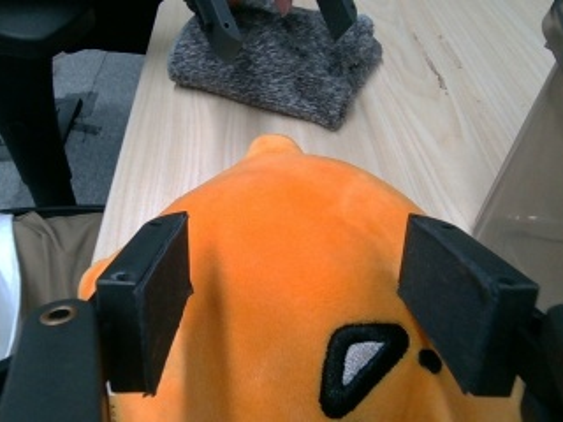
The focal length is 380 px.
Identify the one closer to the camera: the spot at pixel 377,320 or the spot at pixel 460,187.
the spot at pixel 377,320
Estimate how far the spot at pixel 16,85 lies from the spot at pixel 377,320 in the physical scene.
42.1 cm
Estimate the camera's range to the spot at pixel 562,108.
14.7 cm
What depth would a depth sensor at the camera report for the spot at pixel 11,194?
109.8 cm
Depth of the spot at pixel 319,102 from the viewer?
28.7 cm
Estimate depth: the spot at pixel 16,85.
36.2 cm
